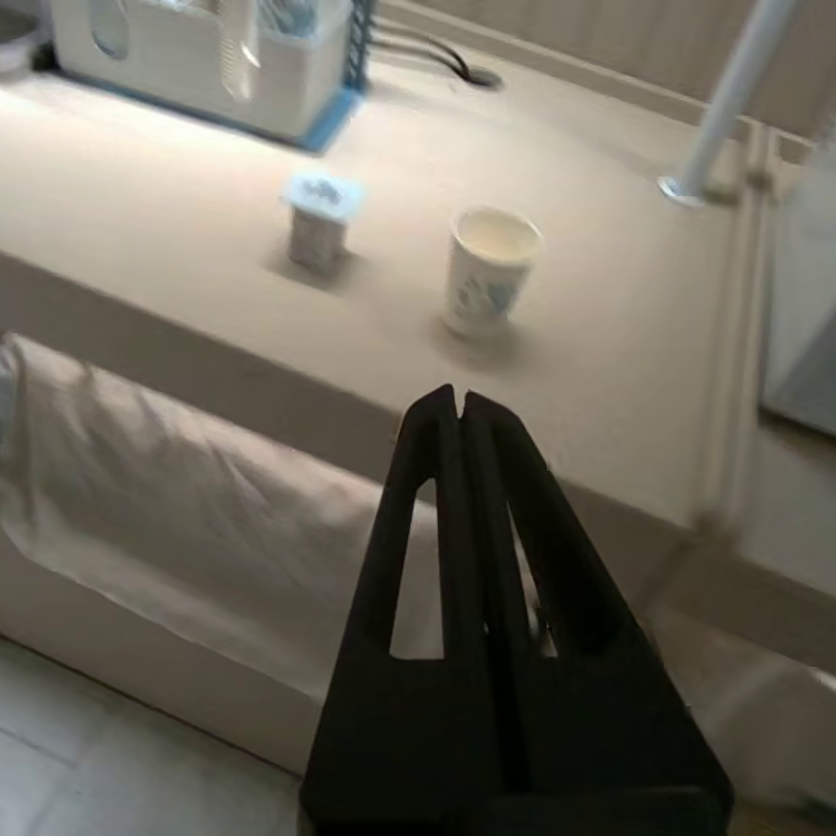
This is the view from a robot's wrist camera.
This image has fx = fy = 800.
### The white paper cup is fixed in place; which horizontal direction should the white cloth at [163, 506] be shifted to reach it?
Right.

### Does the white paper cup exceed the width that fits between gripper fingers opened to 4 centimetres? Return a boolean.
True

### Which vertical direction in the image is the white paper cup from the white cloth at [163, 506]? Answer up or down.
Up.

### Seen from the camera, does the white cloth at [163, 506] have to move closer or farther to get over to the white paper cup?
Closer.

